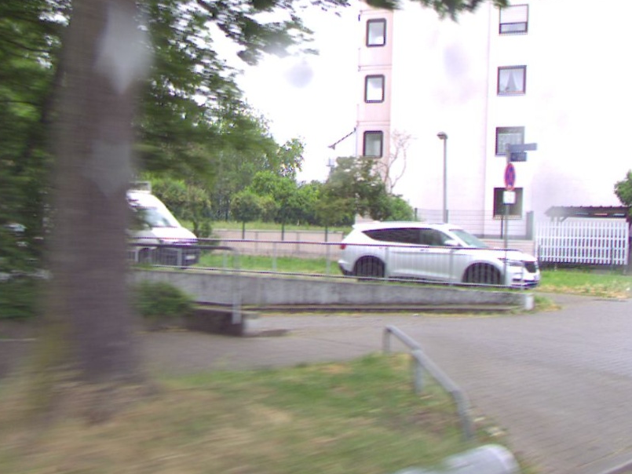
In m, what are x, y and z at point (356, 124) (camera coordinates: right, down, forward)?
(1.94, -5.52, 40.67)

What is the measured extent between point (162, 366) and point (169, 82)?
4632mm

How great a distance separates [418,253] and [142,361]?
485 inches

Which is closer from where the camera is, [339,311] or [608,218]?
[339,311]

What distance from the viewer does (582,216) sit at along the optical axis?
37.8 metres

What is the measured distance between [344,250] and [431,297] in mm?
3502

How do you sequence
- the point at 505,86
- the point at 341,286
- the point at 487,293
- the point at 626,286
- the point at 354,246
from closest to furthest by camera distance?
1. the point at 487,293
2. the point at 341,286
3. the point at 354,246
4. the point at 626,286
5. the point at 505,86

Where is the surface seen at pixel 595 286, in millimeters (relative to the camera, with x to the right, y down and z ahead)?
(7778, 1348, 23562)

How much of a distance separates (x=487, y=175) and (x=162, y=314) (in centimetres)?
2970

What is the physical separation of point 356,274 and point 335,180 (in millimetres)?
12103

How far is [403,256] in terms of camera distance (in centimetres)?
1981

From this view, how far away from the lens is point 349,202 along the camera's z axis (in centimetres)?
3066

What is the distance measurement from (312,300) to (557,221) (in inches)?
705

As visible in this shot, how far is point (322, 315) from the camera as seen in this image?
1664 cm

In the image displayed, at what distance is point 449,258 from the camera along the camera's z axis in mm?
19270

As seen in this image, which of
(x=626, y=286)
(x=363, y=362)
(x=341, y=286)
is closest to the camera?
(x=363, y=362)

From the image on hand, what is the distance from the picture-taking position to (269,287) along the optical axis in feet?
64.3

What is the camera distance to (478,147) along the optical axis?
39290 mm

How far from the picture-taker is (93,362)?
7935 millimetres

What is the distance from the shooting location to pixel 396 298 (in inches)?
715

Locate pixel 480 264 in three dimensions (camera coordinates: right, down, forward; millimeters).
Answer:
(3792, 629, 19234)

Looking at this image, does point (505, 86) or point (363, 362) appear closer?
point (363, 362)
